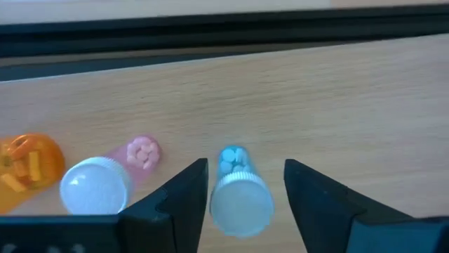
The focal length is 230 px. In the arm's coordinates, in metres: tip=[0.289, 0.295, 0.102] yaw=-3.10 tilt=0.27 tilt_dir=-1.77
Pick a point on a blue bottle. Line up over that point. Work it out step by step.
Blue bottle: at (238, 190)
Spot straight below the gripper: (247, 168)
Gap right in the picture ~ -0.006 m
Gap up in the picture ~ -0.003 m
Picture right, in the arm's axes = (cos(yaw), sin(yaw)) = (cos(-3.10), sin(-3.10)) = (-0.999, -0.042)
Picture up, in the arm's axes = (-sin(yaw), cos(yaw)) = (0.042, -0.999)
Move = gap right * picture right + gap up * picture up = -0.006 * (-0.999, -0.042) + (-0.003) * (0.042, -0.999) = (0.006, 0.003) m
Goal = tip + move = (0.289, 0.295) + (0.006, 0.003) = (0.295, 0.298) m
Length of the move = sqrt(0.006**2 + 0.003**2) = 0.007 m
Lined up to begin with (within 0.02 m)? 0.007 < 0.02, so yes
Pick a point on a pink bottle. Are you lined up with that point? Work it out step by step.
Pink bottle: at (104, 179)
Spot straight below the gripper: (247, 168)
Gap right in the picture ~ -0.058 m
Gap up in the picture ~ 0.001 m
Picture right, in the arm's axes = (cos(yaw), sin(yaw)) = (cos(-3.10), sin(-3.10)) = (-0.999, -0.042)
Picture up, in the arm's axes = (-sin(yaw), cos(yaw)) = (0.042, -0.999)
Move = gap right * picture right + gap up * picture up = -0.058 * (-0.999, -0.042) + 0.001 * (0.042, -0.999) = (0.058, 0.001) m
Goal = tip + move = (0.289, 0.295) + (0.058, 0.001) = (0.347, 0.296) m
Length of the move = sqrt(0.058**2 + 0.001**2) = 0.058 m
Lined up (within 0.02 m)? 0.058 >= 0.02, so no
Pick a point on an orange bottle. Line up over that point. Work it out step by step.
Orange bottle: at (24, 172)
Spot straight below the gripper: (247, 168)
Gap right in the picture ~ -0.132 m
Gap up in the picture ~ -0.010 m
Picture right, in the arm's axes = (cos(yaw), sin(yaw)) = (cos(-3.10), sin(-3.10)) = (-0.999, -0.042)
Picture up, in the arm's axes = (-sin(yaw), cos(yaw)) = (0.042, -0.999)
Move = gap right * picture right + gap up * picture up = -0.132 * (-0.999, -0.042) + (-0.010) * (0.042, -0.999) = (0.131, 0.016) m
Goal = tip + move = (0.289, 0.295) + (0.131, 0.016) = (0.420, 0.311) m
Length of the move = sqrt(0.131**2 + 0.016**2) = 0.132 m
Lined up to begin with (within 0.02 m)? 0.132 >= 0.02, so no
